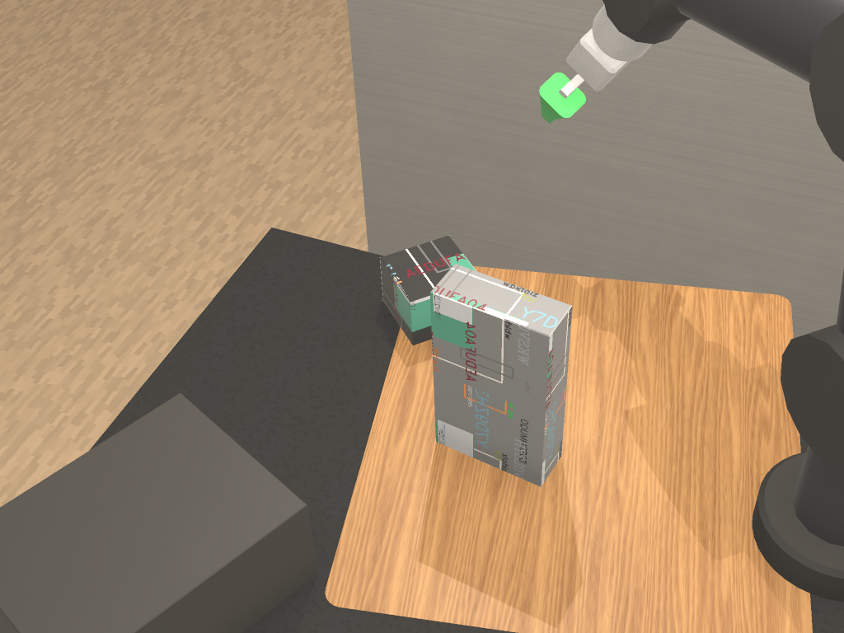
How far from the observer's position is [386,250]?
1453 millimetres

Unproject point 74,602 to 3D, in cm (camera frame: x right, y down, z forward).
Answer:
(-22.7, 18.7, 76.3)

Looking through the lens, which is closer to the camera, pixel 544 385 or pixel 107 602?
pixel 107 602

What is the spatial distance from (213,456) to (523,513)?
0.24 meters

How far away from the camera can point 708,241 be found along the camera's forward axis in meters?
1.25

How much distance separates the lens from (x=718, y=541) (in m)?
0.88

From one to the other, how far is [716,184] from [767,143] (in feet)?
0.24

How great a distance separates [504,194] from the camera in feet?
4.33

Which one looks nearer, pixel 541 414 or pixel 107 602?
pixel 107 602

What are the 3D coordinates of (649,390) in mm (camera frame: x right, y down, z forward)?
(193, 63, 996)

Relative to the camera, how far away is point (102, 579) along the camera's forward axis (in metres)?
0.78

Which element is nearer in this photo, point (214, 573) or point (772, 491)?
point (214, 573)

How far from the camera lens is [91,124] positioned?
9.605 feet

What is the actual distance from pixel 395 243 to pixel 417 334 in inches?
16.45

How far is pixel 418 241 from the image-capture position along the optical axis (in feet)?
4.67

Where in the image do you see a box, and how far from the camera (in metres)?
[499, 372], 0.862 metres

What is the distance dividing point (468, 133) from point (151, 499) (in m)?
0.62

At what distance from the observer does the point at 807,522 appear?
84.0cm
